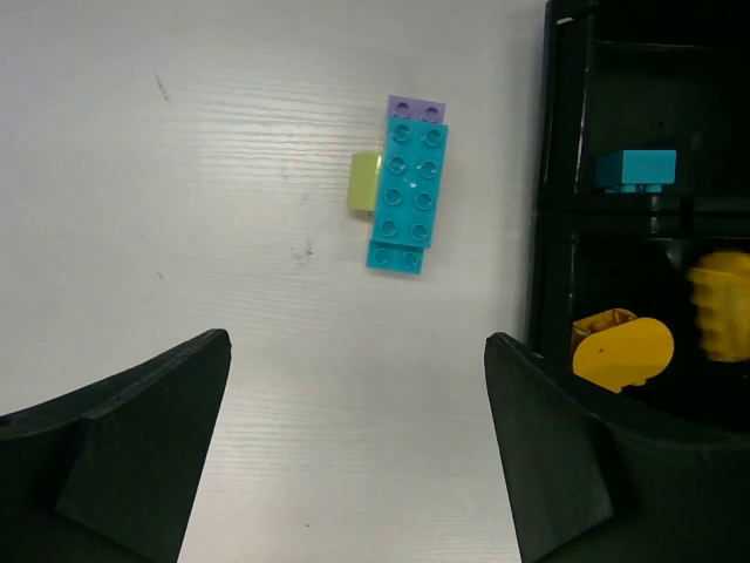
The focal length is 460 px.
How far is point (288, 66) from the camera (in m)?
0.280
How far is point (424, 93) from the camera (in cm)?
28.5
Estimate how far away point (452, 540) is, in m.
0.321
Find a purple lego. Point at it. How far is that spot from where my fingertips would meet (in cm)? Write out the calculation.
Where the fingertips would meet: at (353, 340), depth ~ 14.9 cm
Purple lego: at (407, 108), depth ~ 24.7 cm
Ahead = object depth - fingertip depth = 24.7 - 14.9 = 9.8 cm
Right of the fingertips ~ 2.5 cm
Down from the fingertips ~ -11.4 cm
Distance = sqrt(ahead**2 + right**2 + down**2) = sqrt(9.8**2 + 2.5**2 + (-11.4)**2) = 15.2 cm
